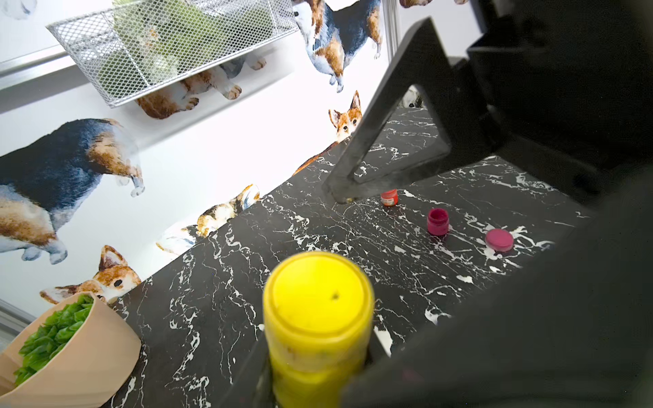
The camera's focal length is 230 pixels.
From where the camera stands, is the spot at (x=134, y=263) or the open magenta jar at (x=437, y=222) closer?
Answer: The open magenta jar at (x=437, y=222) sits closer.
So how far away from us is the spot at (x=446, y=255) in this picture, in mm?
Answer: Approximately 360 mm.
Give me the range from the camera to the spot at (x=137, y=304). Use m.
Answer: The spot at (x=137, y=304) sits about 0.493 m away.
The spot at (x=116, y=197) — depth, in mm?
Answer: Roughly 509 mm from the viewpoint.
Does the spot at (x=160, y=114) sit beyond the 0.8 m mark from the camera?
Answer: no
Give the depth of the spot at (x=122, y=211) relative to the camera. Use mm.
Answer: It's about 523 mm away.
